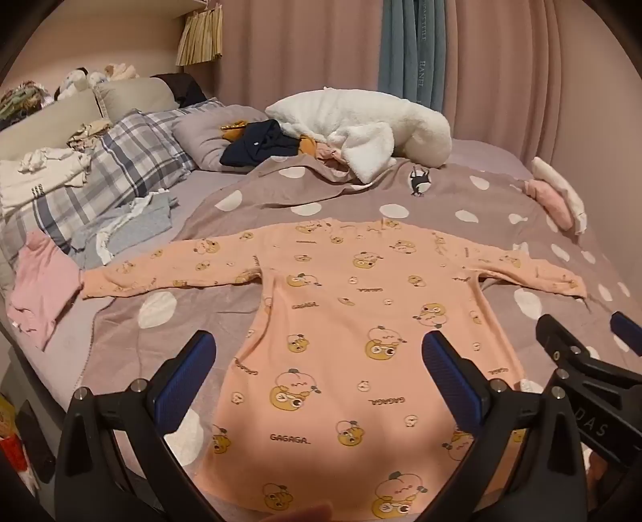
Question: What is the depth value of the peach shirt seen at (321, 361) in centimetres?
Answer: 23.7

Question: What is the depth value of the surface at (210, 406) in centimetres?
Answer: 18.7

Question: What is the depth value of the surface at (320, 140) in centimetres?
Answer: 64.7

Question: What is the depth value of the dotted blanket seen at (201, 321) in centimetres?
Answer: 27.0

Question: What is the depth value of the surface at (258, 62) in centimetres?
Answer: 106.9

